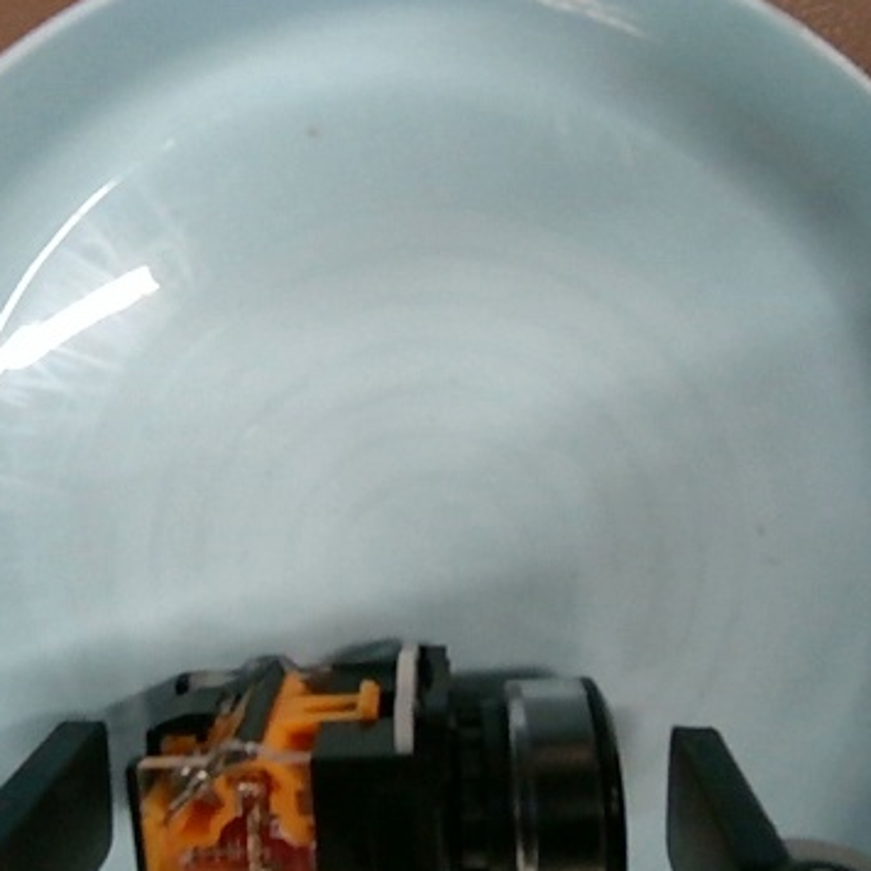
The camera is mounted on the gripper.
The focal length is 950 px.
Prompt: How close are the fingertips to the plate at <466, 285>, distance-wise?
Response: approx 9 centimeters

